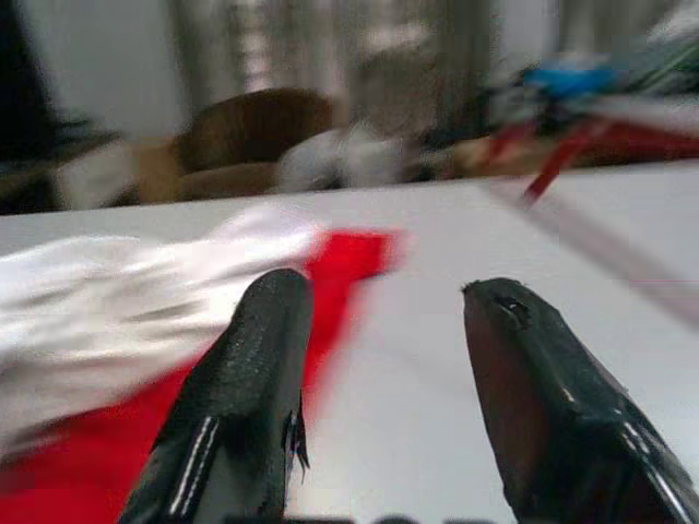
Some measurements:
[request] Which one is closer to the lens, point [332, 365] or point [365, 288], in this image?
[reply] point [332, 365]
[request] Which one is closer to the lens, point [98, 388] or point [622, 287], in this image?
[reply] point [98, 388]
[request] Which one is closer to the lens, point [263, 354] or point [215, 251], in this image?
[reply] point [263, 354]
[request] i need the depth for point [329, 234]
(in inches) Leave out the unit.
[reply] 18.6
